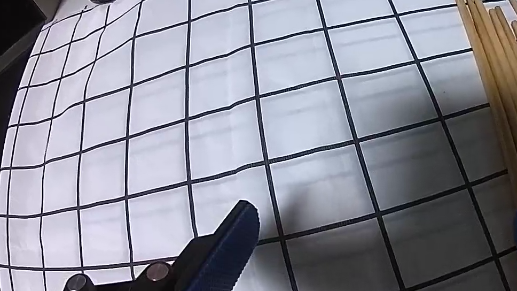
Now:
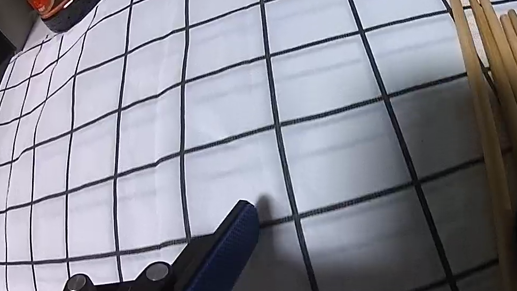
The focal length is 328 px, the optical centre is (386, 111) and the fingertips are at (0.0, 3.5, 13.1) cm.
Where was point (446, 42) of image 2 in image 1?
[456, 27]
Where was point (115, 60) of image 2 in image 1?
[178, 26]
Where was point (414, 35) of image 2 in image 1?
[433, 21]
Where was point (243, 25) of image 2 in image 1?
[301, 5]
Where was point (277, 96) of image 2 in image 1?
[336, 57]
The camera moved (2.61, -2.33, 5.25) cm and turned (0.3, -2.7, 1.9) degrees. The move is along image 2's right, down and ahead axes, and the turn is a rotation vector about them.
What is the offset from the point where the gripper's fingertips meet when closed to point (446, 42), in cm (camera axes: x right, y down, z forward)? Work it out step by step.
In image 1: (456, 27)
Lens distortion: too large to triangulate
Estimated depth ≈ 15.3 cm
Right of the camera = (x - centre x) · depth / focal length = (446 - 386) · 15.3 / 328 = 2.8 cm
Down from the camera = (y - centre y) · depth / focal length = (42 - 111) · 15.3 / 328 = -3.2 cm
From the fingertips = (right, down, depth) - fingertips = (2.8, -3.2, 15.3) - (0.0, 3.5, 13.1) = (2.8, -6.7, 2.2) cm
Between the fingers? no
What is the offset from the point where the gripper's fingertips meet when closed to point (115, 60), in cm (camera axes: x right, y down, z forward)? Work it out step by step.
In image 1: (178, 26)
Lens distortion: too large to triangulate
Estimated depth ≈ 14.9 cm
Right of the camera ≈ -16.7 cm
Down from the camera ≈ -3.2 cm
From the fingertips = (right, down, depth) - fingertips = (-16.7, -3.2, 14.9) - (0.0, 3.5, 13.1) = (-16.7, -6.7, 1.8) cm
Between the fingers? no
